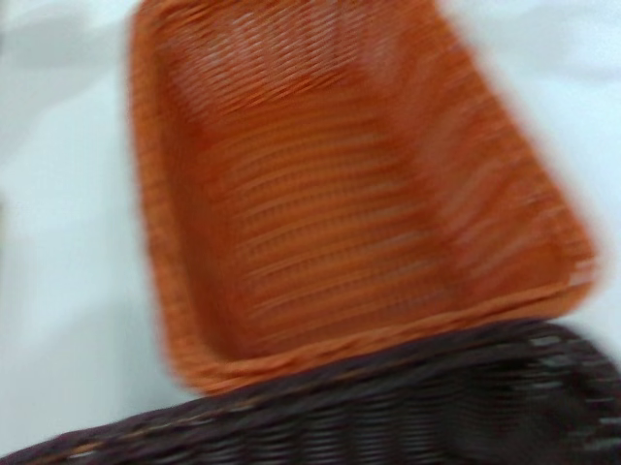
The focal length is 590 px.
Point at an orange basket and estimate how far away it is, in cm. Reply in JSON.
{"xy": [350, 202], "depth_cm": 38.3}
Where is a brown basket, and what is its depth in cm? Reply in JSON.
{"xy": [520, 392], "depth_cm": 23.7}
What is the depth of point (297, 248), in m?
0.364
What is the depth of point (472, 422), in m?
0.251
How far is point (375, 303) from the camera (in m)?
0.341
